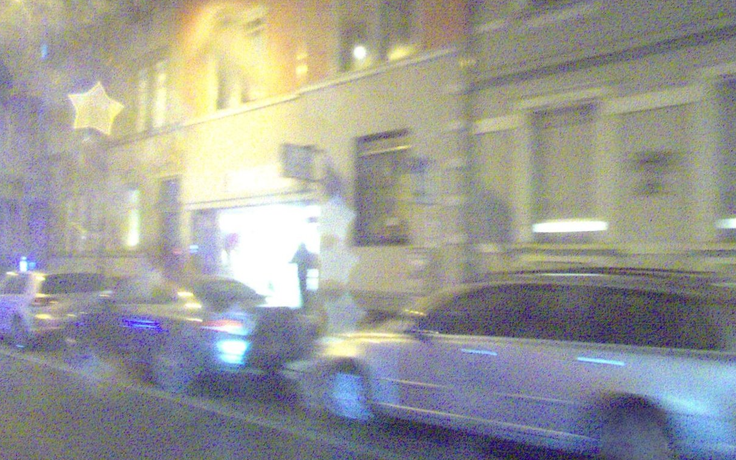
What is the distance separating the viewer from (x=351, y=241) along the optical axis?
38.6ft

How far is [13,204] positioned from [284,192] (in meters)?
17.1

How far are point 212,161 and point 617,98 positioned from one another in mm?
10132

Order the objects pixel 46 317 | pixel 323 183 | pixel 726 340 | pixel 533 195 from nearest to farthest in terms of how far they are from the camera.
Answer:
pixel 726 340, pixel 533 195, pixel 46 317, pixel 323 183

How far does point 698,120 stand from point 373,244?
587 cm

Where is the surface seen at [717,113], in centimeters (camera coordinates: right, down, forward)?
(447, -145, 775)

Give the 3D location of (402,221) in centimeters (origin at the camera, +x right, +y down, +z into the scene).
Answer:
(68, -17, 1182)

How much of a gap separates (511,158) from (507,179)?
325 millimetres

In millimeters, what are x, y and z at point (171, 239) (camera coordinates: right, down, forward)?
(-5705, 280, 17582)

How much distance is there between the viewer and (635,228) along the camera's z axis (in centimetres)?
832

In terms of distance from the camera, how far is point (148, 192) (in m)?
17.5

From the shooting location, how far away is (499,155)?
9.80 meters

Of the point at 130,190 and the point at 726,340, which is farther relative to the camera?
the point at 130,190

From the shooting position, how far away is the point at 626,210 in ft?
27.5

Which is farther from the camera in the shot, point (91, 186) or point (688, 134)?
point (91, 186)

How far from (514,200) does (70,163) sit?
55.8ft

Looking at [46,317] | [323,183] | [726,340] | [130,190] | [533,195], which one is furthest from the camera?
[130,190]

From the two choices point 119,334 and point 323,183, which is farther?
point 323,183

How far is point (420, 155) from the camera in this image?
976 centimetres

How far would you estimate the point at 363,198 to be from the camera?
11935 mm

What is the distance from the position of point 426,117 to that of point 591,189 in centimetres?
313

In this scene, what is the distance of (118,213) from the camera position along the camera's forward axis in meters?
18.6

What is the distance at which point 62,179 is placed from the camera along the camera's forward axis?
840 inches
